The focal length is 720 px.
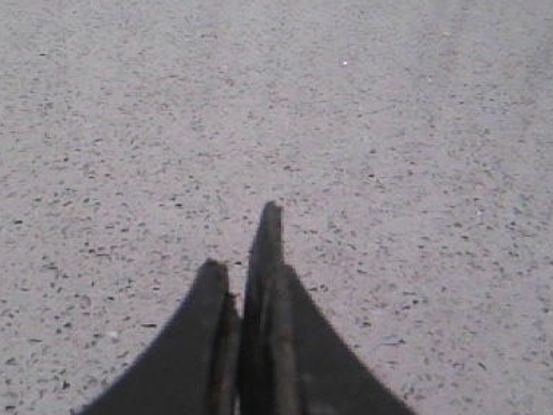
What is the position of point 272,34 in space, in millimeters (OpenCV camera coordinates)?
(-2, -100, 407)

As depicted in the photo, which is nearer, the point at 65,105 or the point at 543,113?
the point at 65,105

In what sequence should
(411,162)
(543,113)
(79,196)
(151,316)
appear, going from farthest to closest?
(543,113) > (411,162) > (79,196) > (151,316)

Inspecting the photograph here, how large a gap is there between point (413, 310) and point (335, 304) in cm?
2.3

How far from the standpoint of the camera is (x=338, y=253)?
24.0cm

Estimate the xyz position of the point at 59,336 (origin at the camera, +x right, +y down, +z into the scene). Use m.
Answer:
(-0.059, 0.035, 0.198)

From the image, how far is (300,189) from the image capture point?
0.890 feet

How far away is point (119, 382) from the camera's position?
76 mm

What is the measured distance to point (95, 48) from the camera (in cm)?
36.7

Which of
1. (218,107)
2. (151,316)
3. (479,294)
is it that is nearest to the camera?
(151,316)

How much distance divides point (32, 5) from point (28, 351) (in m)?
0.285

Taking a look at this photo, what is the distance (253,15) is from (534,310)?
0.272 metres

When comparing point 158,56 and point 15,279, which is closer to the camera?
point 15,279

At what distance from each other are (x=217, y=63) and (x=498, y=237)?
17.6cm

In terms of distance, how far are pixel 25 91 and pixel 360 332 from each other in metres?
0.197

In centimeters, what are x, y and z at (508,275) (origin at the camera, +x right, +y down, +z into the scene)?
(7.5, 2.2, 23.9)

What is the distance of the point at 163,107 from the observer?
0.318 m

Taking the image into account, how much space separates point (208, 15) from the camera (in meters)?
0.427

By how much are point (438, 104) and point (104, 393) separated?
0.296m

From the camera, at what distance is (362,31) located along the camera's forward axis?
425 millimetres

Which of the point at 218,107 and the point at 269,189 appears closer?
the point at 269,189

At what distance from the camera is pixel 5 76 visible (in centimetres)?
33.1

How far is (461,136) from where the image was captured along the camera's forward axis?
319 mm
